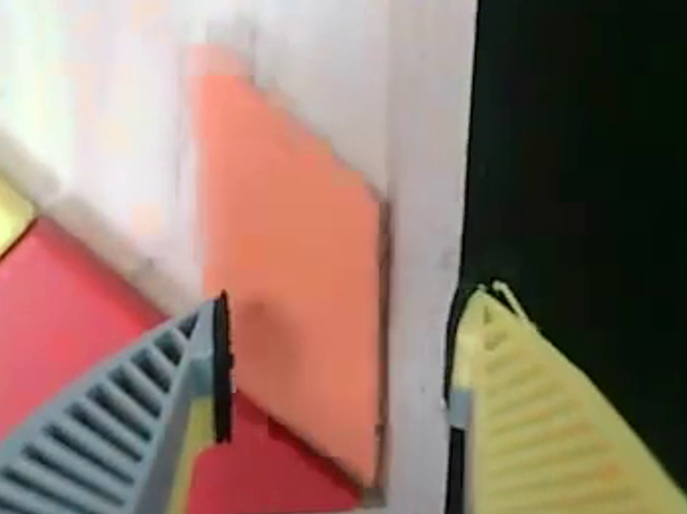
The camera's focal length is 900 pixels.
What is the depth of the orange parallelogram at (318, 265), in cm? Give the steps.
Real size ≈ 2.7 cm
Edges: (203, 270), (383, 263)
Size in the image = √((383 - 203)² + (270 - 263)²) = 180 px
Depth = focal length × real size / size in the image = 900 × 2.7 / 180 = 13.5 cm
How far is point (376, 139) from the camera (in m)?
0.128
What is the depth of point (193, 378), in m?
0.107
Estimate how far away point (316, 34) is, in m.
0.123
